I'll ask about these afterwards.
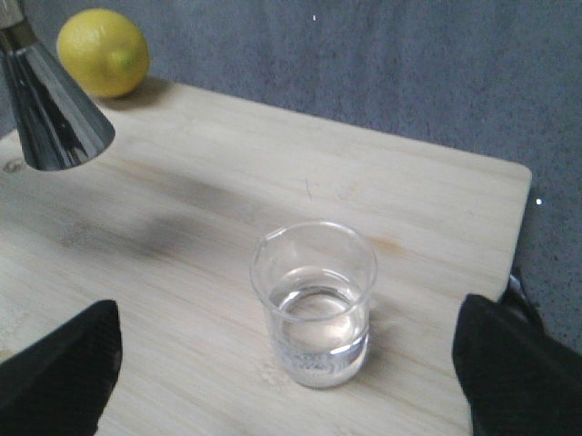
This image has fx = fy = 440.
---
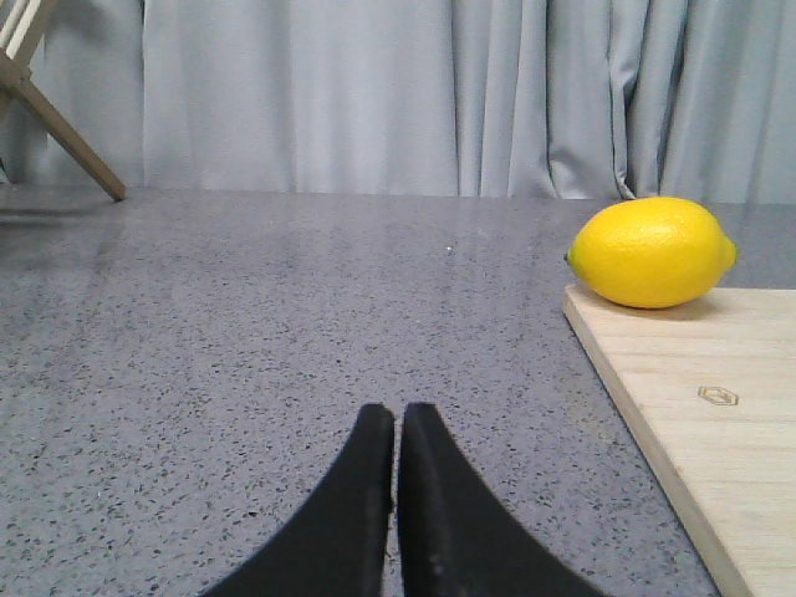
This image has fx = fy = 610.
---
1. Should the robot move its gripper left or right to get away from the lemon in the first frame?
right
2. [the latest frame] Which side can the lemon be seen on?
right
